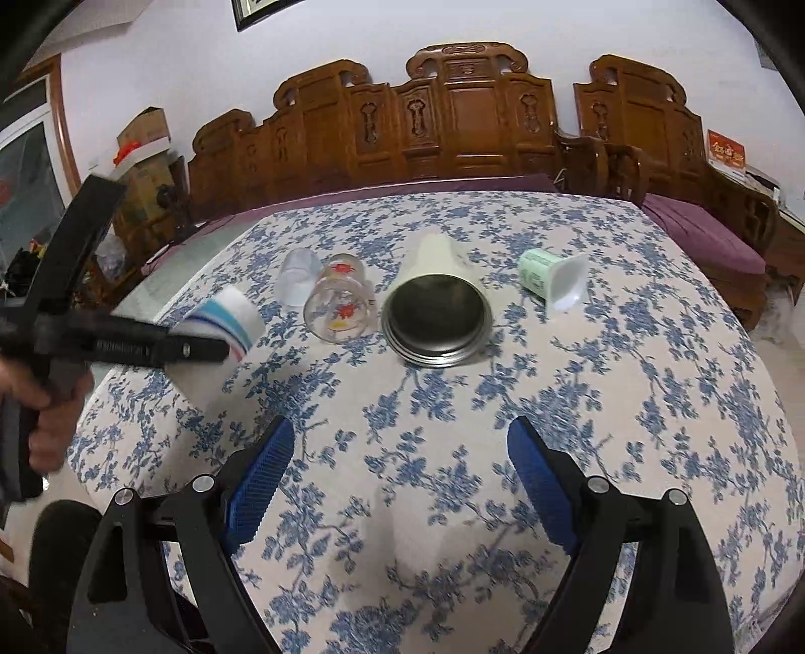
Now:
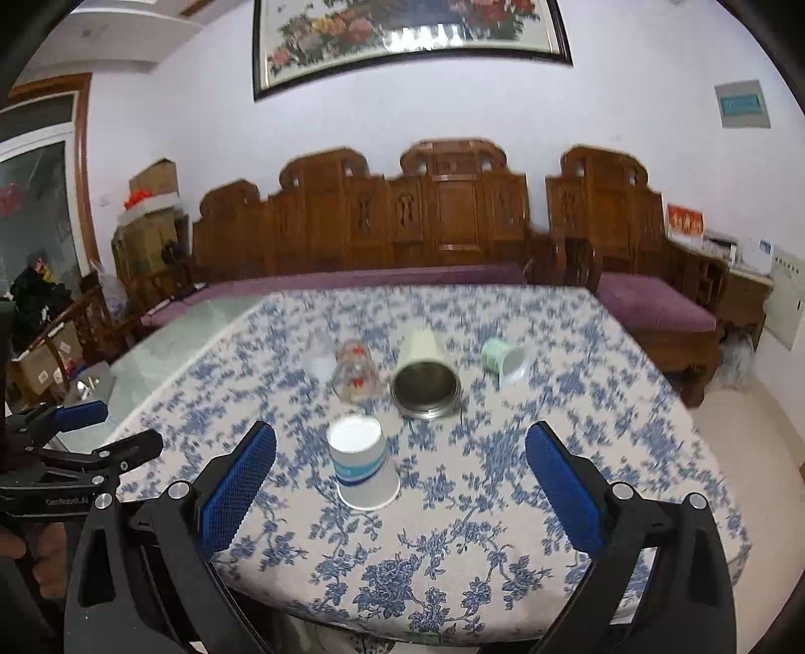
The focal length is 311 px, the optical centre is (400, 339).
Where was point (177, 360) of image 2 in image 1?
[157, 307]
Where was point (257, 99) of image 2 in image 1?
[241, 28]
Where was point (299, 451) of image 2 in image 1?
[259, 418]
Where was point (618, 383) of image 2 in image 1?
[694, 323]
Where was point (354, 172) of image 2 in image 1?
[355, 84]
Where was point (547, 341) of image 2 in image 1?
[600, 257]
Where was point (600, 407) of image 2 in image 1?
[680, 356]
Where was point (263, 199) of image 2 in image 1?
[258, 125]
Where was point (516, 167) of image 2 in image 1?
[539, 72]
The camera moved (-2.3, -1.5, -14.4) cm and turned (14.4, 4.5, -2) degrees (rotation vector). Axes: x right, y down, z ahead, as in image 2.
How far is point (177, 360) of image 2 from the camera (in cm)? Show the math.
In image 1: (157, 307)
Lens distortion: too large to triangulate
Estimated depth ≈ 62.4 cm
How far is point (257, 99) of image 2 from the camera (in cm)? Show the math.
In image 1: (241, 28)
Lens distortion: too large to triangulate
Estimated depth ≈ 131.0 cm
